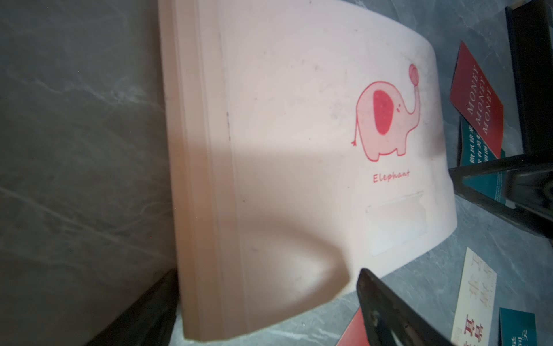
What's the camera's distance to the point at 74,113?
About 8.5 cm from the camera.

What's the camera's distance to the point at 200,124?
About 7.9 cm from the camera.

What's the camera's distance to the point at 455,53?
About 24.4 cm from the camera.

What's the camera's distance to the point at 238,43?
About 8.5 cm from the camera.

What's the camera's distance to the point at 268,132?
About 8.8 cm from the camera.

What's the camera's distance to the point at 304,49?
About 10.0 cm from the camera.

